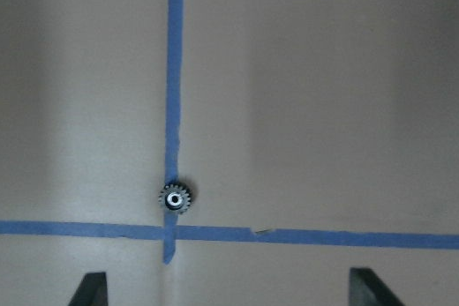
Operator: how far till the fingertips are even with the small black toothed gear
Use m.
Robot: Around 0.118 meters to go.
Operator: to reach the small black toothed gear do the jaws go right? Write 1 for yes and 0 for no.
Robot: 0
